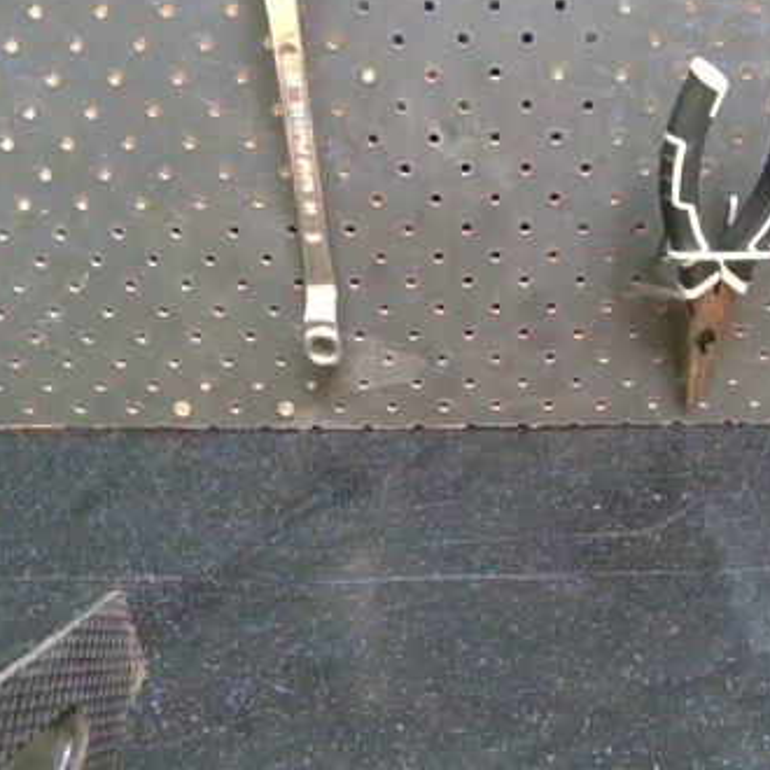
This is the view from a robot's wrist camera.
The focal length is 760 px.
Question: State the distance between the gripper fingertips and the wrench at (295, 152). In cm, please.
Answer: Approximately 25.7 cm

